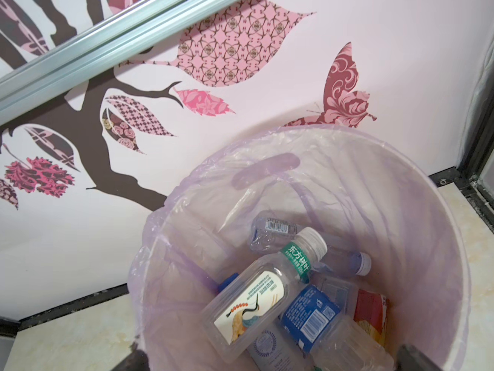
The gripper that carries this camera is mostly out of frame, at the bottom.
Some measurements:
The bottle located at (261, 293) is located 7 in from the end effector's fingertips.
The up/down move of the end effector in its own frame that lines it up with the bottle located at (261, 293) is 4 in down.
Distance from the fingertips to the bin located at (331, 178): 9 in.
